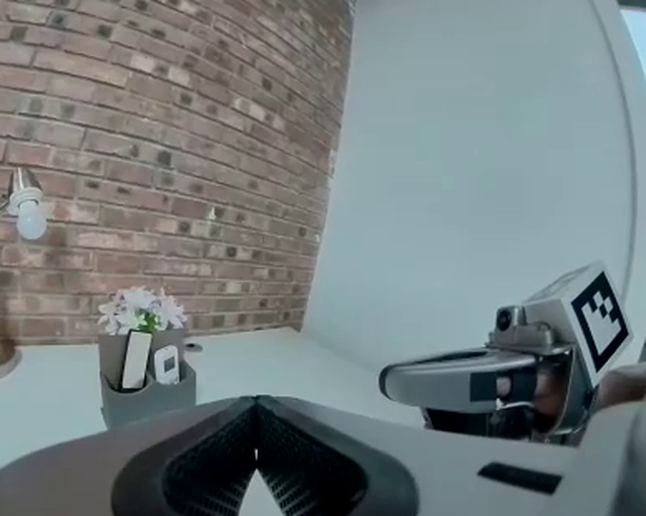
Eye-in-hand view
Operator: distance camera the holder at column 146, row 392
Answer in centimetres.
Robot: 29.5 cm
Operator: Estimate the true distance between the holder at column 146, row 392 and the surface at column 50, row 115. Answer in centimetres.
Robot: 63.3 cm
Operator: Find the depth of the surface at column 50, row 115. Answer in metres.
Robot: 0.306 m
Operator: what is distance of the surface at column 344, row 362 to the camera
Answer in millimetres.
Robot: 868 mm
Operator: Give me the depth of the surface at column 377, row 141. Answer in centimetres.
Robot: 100.0 cm
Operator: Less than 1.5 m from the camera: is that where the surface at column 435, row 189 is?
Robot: yes
